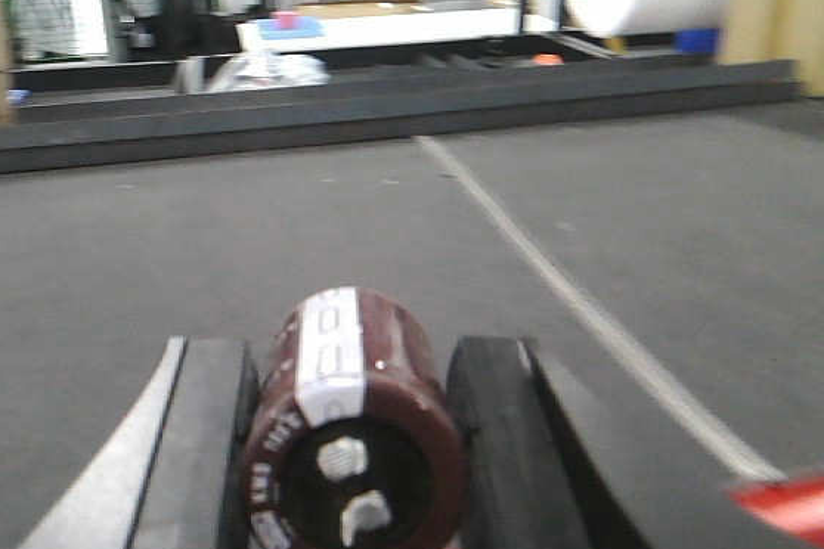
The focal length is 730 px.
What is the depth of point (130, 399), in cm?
62.4
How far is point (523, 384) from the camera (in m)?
0.103
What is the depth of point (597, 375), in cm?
63.2
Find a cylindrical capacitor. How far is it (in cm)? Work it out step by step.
Position in the image: (353, 456)
Edge pixels: (251, 429), (455, 429)
Apparent size = 455 − 251 = 204 px
Real size ≈ 2.6 cm
Depth = focal length × real size / apparent size = 730 × 2.6 / 204 = 9.3 cm
